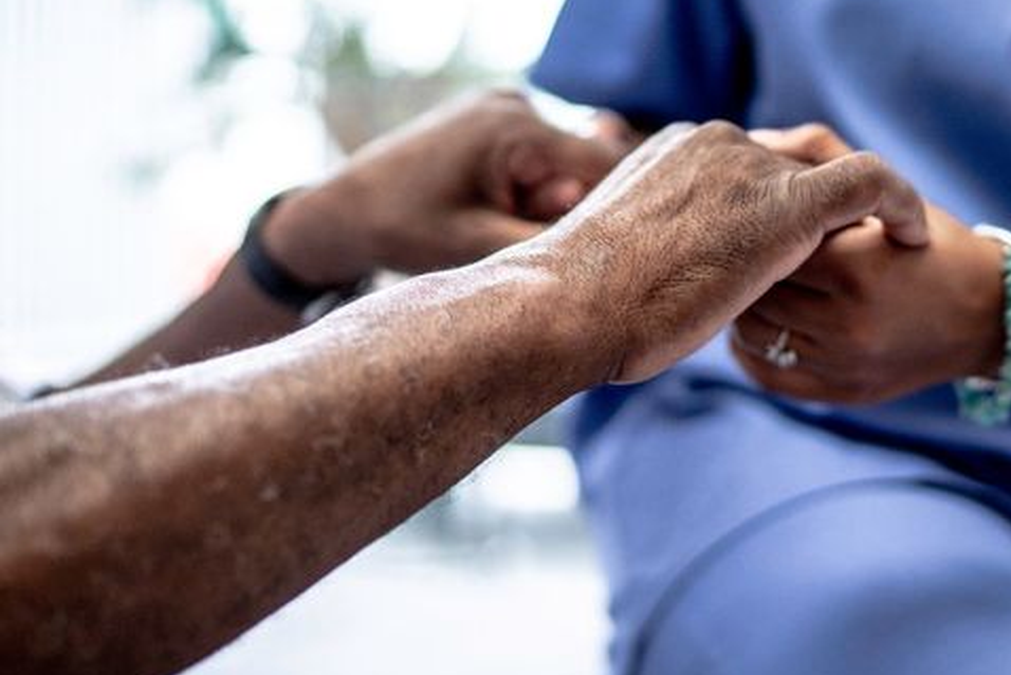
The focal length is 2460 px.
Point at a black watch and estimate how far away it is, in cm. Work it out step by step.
Pixel: (284, 278)
Endpoints: (246, 233), (337, 307)
Size in the image = √((337 - 246)² + (307 - 233)²) = 117 px
Actual size ≈ 5.2 cm
Depth = focal length × actual size / size in the image = 2460 × 5.2 / 117 = 109.3 cm
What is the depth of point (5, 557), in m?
0.684
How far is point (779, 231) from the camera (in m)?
0.879
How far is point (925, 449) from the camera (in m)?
1.060
